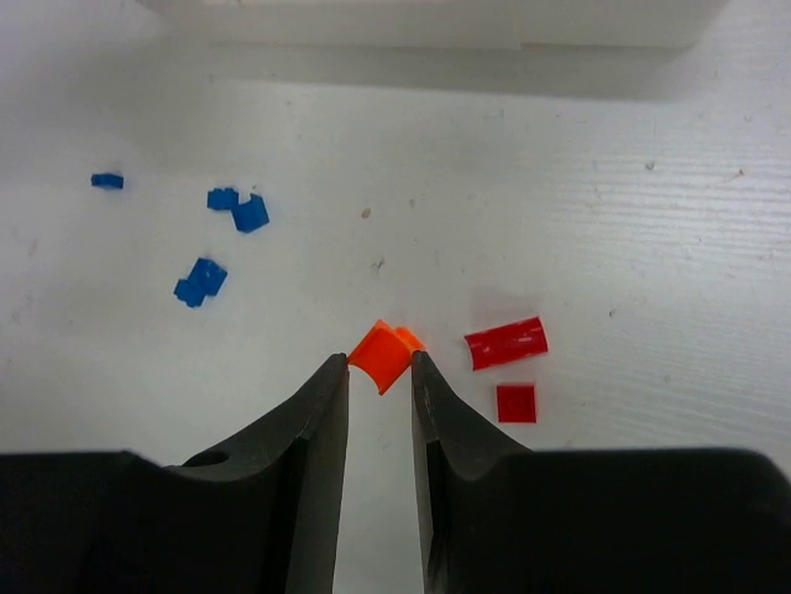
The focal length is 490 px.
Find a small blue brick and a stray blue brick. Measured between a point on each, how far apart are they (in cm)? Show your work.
Small blue brick: pixel (207, 275), depth ≈ 27.1 cm
Stray blue brick: pixel (251, 217), depth ≈ 26.4 cm
Gap across the image ≈ 4.1 cm
Depth gap = 27.1 − 26.4 = 0.7 cm
Distance = √(gap across the image² + depth gap²) = √(4.1² + 0.7²) = 4.2 cm
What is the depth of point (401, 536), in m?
0.236
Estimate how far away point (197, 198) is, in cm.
28.4
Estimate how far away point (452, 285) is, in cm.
23.0
